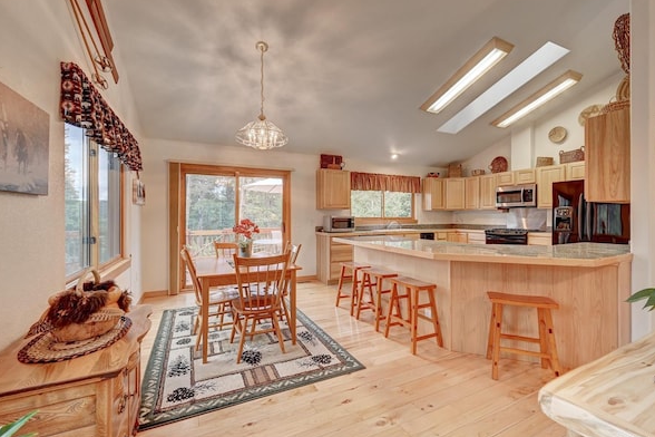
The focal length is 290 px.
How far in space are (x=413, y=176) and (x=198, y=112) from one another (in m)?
4.34

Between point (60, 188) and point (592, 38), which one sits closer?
point (60, 188)

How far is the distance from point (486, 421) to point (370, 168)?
468cm

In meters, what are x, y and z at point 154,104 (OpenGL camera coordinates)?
(-2.13, 1.41, -3.57)

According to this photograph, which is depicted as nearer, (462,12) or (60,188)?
(60,188)

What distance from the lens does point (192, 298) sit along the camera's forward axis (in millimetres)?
4260

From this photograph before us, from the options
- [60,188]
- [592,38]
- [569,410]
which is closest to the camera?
[569,410]

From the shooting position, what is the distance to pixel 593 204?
3.31m

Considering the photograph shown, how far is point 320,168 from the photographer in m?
5.30

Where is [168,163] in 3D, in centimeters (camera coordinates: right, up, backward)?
(-238, 83, -436)

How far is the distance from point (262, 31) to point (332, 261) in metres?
3.48

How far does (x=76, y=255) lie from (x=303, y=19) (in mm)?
2654

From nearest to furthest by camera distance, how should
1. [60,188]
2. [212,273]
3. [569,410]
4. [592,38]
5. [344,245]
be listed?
[569,410] → [60,188] → [212,273] → [592,38] → [344,245]

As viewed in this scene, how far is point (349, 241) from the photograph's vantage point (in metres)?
3.45

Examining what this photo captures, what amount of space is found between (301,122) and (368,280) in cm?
247

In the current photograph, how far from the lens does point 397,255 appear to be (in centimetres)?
324

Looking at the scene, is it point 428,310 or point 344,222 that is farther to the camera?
point 344,222

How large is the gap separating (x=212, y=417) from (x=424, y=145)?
201 inches

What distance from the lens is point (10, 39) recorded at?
122cm

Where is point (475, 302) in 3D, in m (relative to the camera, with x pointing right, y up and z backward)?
(1.29, -0.73, -2.51)

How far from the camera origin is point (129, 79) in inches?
124

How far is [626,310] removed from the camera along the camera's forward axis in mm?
2192

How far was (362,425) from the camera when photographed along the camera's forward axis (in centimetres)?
168
